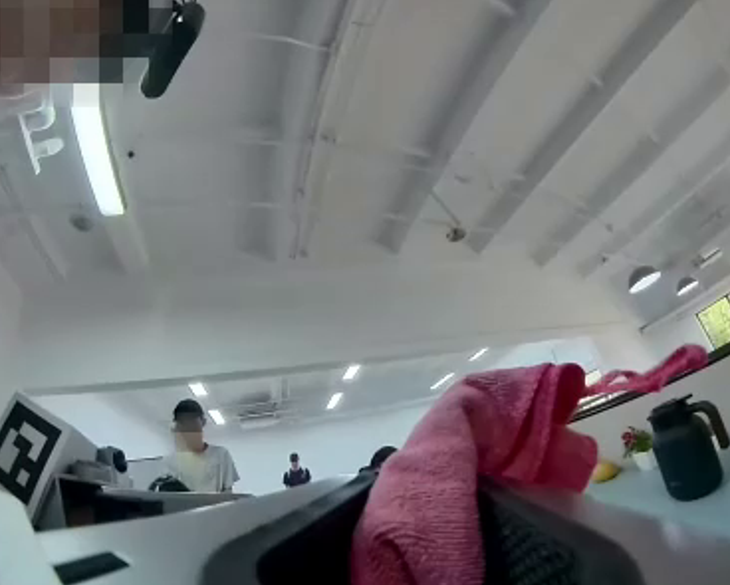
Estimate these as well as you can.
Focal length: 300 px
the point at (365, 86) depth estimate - 2.19 metres
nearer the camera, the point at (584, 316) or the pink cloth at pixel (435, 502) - the pink cloth at pixel (435, 502)
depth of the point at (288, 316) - 3.03 metres
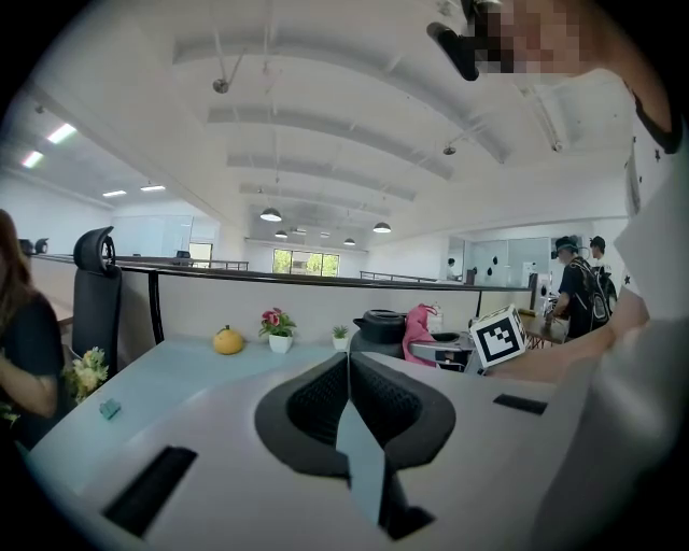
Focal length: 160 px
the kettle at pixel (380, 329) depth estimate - 0.31 metres
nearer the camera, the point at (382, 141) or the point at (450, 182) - the point at (382, 141)
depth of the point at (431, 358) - 0.24 metres
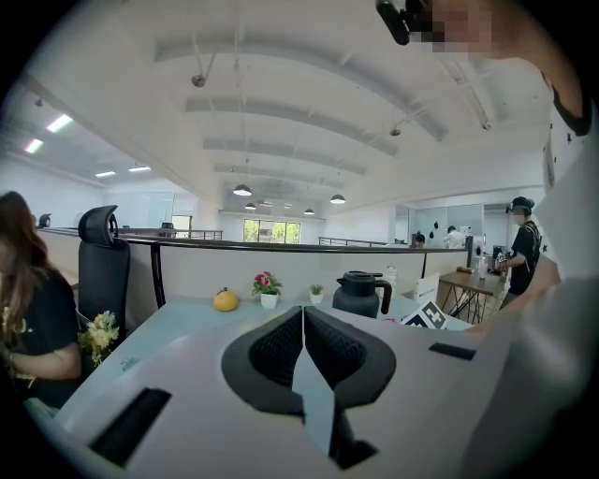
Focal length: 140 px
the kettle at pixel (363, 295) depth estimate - 0.35 metres
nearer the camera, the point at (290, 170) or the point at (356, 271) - the point at (356, 271)
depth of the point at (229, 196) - 5.52 metres
